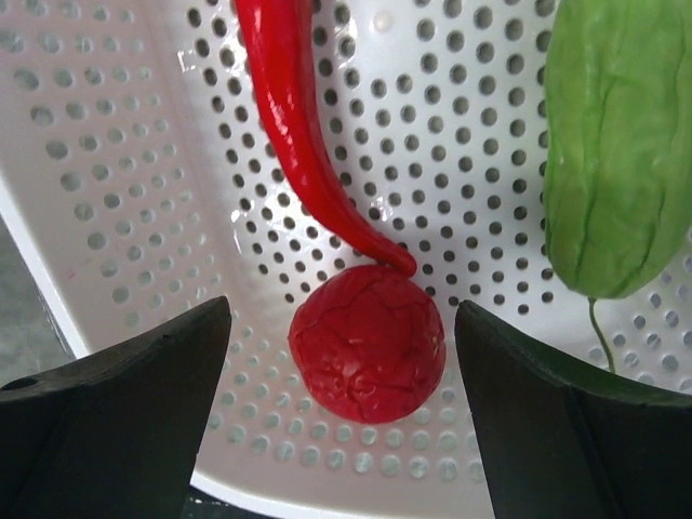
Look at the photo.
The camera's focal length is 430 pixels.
camera-to-surface at <492, 319> distance (m)	0.121
sensor-to-surface at <171, 386> distance (m)	0.103
distance camera to the surface at <217, 80> (m)	0.189
the surface at <87, 103> distance to camera (m)	0.158
deeper of the surface at <640, 239> and the surface at <511, 492>	surface at <640, 239>
the surface at <159, 360> distance to camera (m)	0.098
